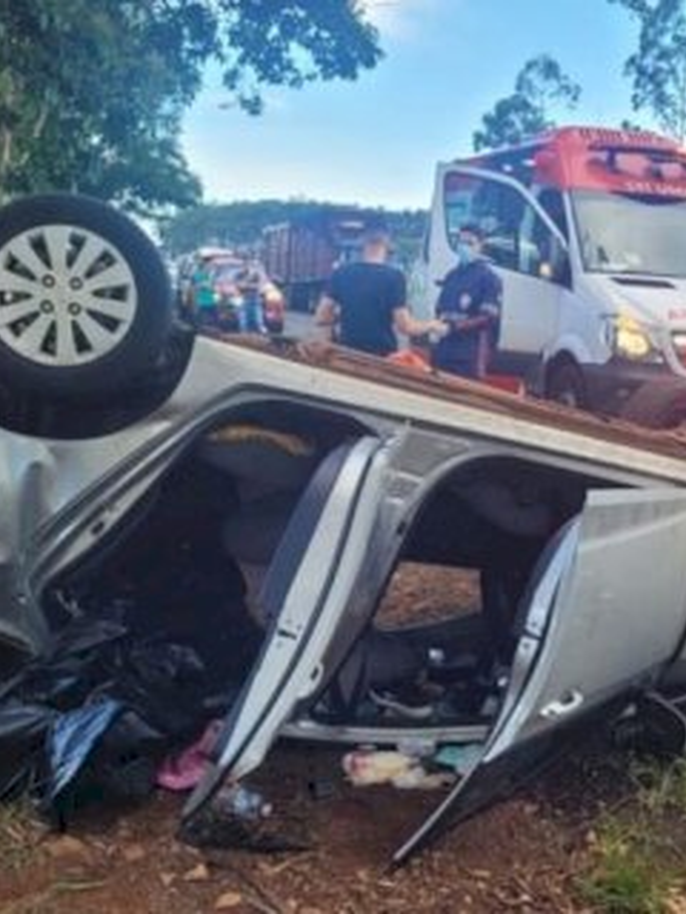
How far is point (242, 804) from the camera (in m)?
3.60
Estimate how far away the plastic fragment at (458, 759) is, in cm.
382.6
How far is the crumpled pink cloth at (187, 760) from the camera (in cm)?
377.0
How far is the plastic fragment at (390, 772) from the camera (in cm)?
380.9
